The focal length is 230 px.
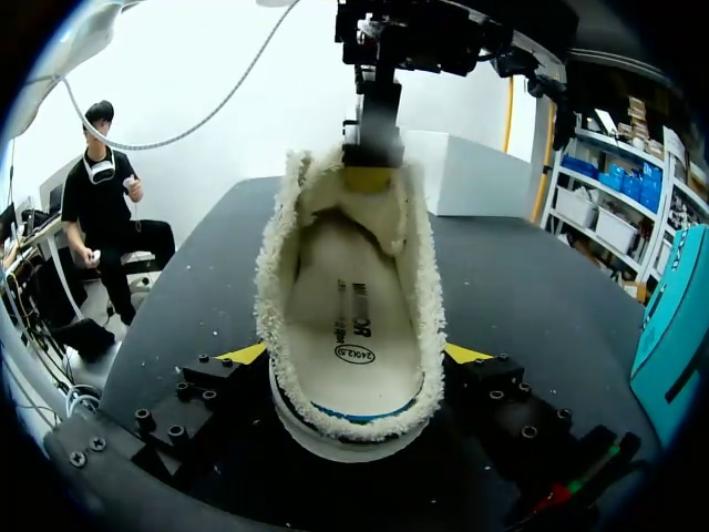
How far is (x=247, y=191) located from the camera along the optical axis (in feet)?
1.52

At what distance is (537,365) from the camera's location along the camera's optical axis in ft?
0.37

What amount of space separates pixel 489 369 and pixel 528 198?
7.510 feet

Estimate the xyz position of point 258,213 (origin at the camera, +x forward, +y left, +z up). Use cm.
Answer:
(32.8, 14.4, 7.5)

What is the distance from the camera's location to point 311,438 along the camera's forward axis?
0.06 metres

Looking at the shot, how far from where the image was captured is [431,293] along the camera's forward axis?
92 millimetres

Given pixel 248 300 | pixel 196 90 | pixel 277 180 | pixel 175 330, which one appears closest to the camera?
pixel 175 330

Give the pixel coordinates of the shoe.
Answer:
[356,222]

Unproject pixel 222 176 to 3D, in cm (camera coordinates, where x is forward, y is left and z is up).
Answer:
(121.5, 81.8, 53.2)

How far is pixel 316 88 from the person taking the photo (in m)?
1.06

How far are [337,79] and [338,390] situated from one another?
1493mm

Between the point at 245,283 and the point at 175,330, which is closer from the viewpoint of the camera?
the point at 175,330

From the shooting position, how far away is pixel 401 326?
114 millimetres

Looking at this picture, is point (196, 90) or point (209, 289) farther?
point (196, 90)

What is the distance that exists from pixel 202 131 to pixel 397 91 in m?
1.52

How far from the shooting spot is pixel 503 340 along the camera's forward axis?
0.449 ft

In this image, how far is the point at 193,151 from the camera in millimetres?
1072

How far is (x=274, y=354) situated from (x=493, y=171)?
464 mm
